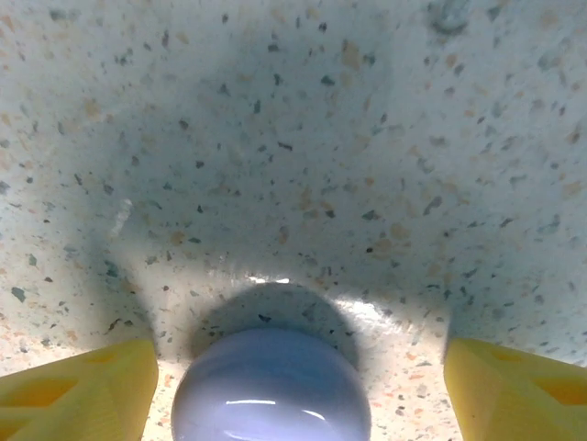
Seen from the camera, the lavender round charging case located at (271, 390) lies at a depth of 8cm.
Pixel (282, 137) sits 7cm from the camera.
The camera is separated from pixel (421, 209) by 8cm.
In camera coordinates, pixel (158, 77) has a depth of 7cm.
